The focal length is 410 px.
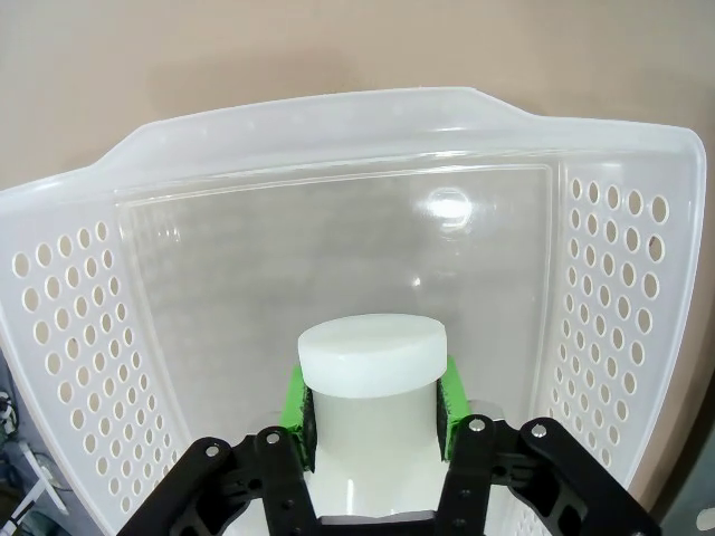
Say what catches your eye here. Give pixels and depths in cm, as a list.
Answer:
- frosted flask (372, 385): 12.1 cm

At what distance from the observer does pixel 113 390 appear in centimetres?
13.8

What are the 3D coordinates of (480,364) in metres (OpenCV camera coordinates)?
(0.056, 0.042, 0.175)

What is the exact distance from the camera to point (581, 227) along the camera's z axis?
14.0 cm

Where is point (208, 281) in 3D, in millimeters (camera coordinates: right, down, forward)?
(-61, 4, 161)

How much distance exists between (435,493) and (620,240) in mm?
110

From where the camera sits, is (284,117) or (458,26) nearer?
(284,117)

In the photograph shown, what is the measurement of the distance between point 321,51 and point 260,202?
0.203ft

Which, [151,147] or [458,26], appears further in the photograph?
[458,26]

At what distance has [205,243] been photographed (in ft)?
0.512

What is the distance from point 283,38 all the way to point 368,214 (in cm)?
7.6

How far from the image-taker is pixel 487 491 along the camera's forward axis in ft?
0.268

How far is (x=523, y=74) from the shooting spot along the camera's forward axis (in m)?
0.138

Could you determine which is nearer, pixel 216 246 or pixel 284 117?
pixel 284 117

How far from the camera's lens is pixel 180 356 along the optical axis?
0.171 meters

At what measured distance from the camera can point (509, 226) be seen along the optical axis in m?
0.156

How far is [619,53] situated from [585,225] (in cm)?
8.3

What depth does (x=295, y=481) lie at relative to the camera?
8.7cm
